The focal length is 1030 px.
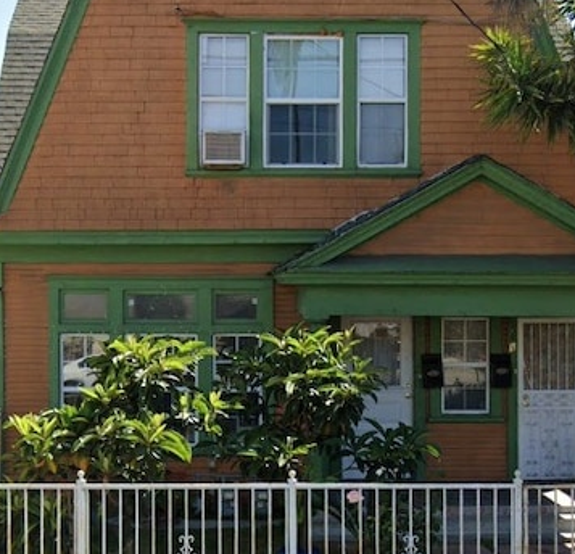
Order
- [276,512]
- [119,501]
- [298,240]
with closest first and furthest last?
[119,501]
[276,512]
[298,240]

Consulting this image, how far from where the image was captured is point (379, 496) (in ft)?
25.8

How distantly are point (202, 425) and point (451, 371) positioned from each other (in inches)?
184

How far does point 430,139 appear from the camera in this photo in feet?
40.1

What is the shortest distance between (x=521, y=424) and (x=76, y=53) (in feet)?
22.6

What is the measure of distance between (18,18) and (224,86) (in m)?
3.77

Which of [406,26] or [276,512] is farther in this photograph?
[406,26]

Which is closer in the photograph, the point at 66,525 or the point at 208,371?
the point at 66,525

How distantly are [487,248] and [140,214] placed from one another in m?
4.04

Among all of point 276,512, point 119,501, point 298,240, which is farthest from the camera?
point 298,240

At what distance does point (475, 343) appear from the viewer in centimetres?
1238

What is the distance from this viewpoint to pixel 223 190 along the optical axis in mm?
12184

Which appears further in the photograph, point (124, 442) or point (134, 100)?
point (134, 100)

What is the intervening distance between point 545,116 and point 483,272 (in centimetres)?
177

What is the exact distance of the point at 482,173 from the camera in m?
11.4

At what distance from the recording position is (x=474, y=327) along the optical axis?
12.4 meters

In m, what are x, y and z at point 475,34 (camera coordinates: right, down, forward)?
(2.26, -2.90, 12.15)

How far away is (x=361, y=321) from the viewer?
1230cm

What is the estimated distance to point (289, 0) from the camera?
39.9 ft

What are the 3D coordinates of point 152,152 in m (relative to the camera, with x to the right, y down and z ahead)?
(-1.60, -1.48, 12.15)

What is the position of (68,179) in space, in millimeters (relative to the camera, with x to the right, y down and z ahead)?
(-2592, -1155, 12141)

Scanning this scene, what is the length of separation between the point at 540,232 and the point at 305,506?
15.4 ft

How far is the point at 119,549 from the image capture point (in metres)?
8.03
